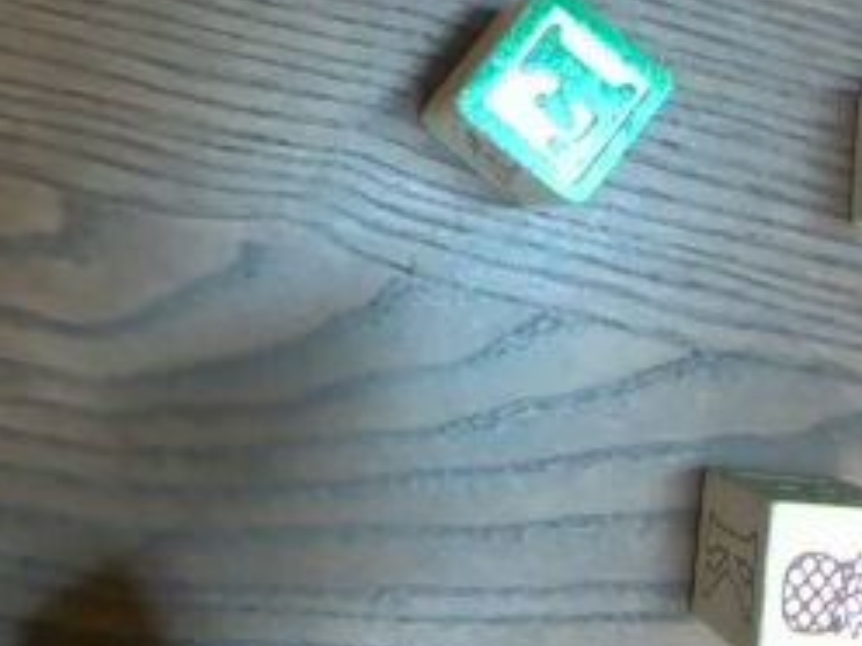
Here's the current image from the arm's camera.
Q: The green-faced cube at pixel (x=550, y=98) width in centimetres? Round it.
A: 3
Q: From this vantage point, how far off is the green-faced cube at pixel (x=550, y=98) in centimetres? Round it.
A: 20
